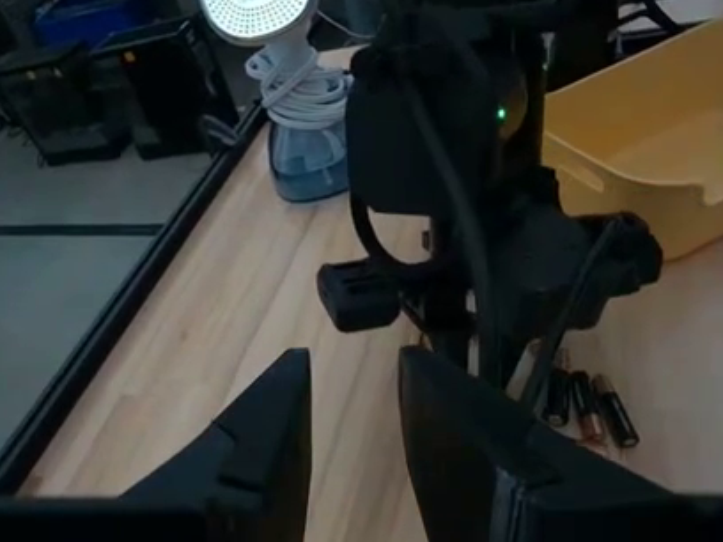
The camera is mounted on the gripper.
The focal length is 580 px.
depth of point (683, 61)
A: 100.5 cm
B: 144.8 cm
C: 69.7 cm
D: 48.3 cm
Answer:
D
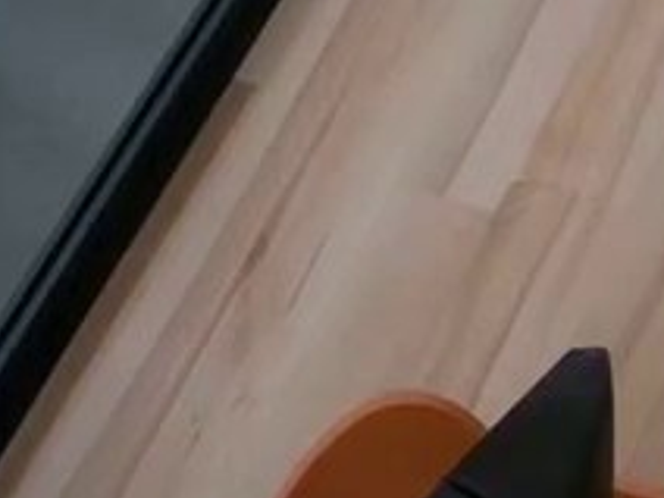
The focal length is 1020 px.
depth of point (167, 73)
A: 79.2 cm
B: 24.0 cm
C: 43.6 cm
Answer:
C
